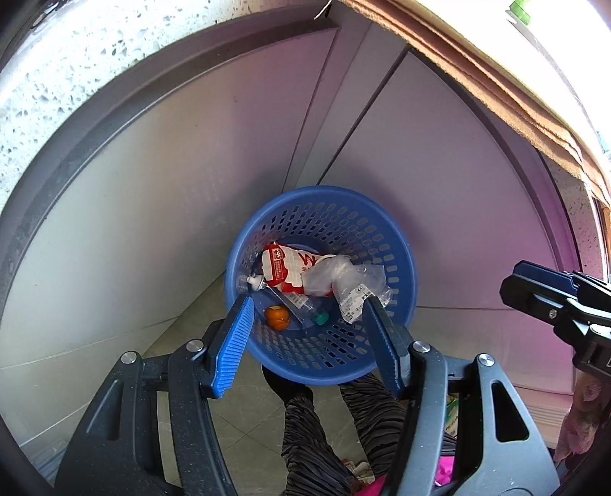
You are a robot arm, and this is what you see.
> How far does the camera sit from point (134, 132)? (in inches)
3.7 in
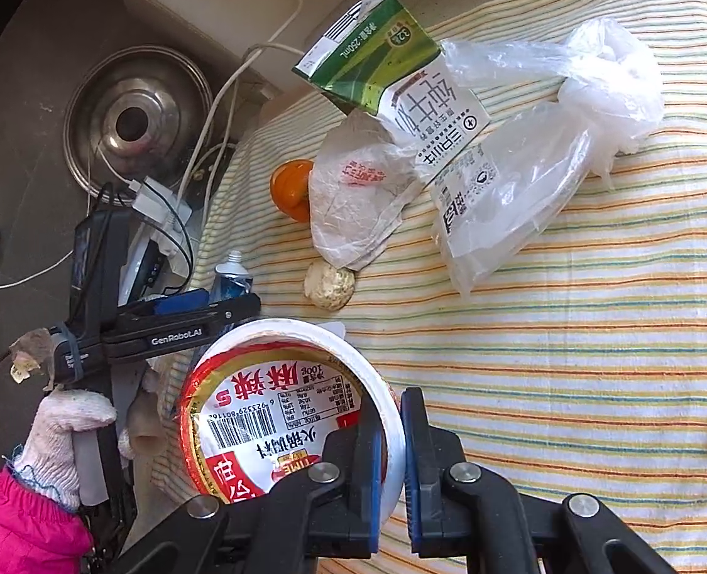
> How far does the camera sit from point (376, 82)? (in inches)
7.2 in
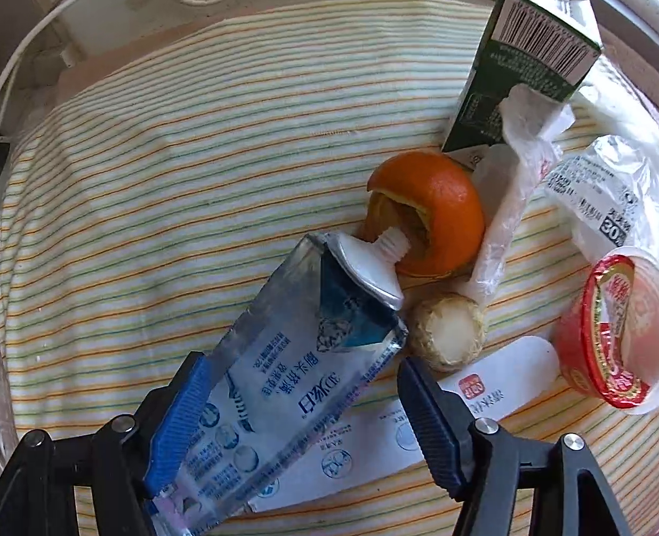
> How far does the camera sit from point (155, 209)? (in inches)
6.0 in
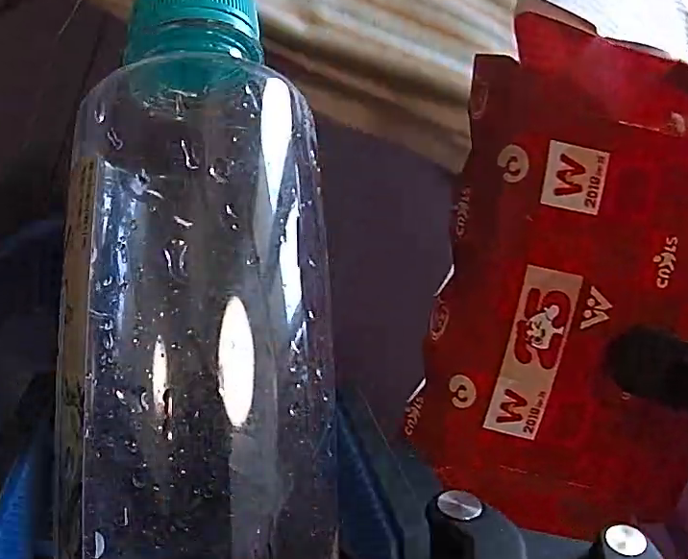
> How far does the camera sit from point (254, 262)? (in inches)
3.7 in
